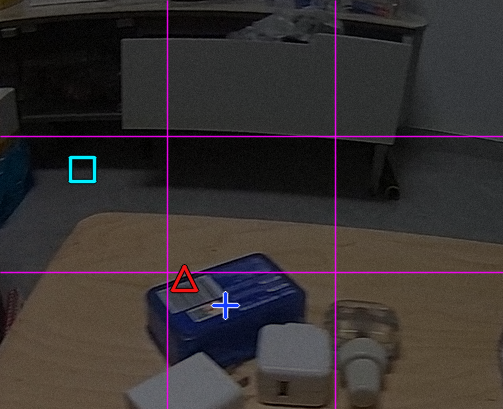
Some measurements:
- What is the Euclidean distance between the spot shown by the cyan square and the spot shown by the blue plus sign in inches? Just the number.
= 50.0
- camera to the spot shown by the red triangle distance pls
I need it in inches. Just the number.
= 13.8
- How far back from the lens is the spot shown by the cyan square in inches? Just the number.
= 59.3
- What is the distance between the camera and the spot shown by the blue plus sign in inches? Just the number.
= 12.8
